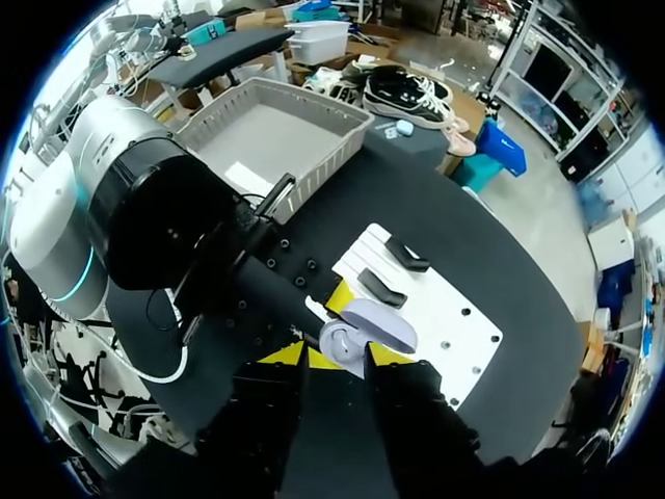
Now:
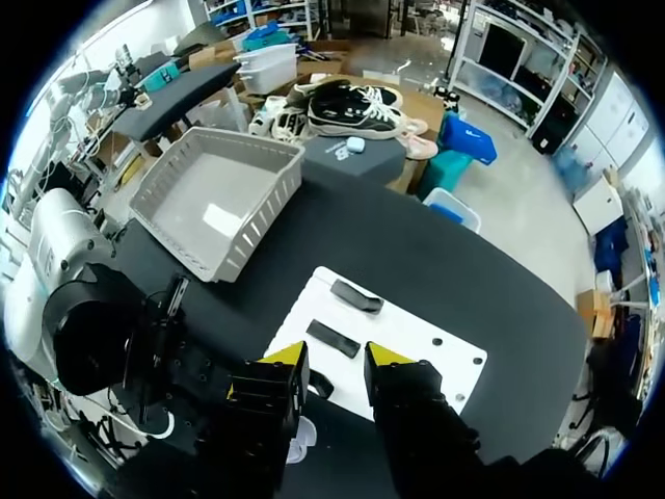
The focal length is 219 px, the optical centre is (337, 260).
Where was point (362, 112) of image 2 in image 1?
[416, 99]
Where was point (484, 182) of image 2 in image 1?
[509, 192]
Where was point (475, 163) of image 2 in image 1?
[504, 172]
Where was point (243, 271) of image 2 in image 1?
[295, 215]
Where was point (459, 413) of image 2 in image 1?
[473, 386]
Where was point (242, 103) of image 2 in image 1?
[287, 69]
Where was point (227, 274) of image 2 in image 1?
[282, 213]
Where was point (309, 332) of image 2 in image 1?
[359, 279]
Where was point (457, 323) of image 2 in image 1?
[484, 300]
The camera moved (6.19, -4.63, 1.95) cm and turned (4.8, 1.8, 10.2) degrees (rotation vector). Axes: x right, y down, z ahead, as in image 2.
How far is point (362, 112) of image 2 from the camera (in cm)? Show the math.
Same point in image 1: (416, 99)
Lens distortion: too large to triangulate
Depth ~ 50.6 cm
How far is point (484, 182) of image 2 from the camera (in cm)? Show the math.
Same point in image 1: (509, 192)
Lens distortion: too large to triangulate
Depth ~ 130.7 cm
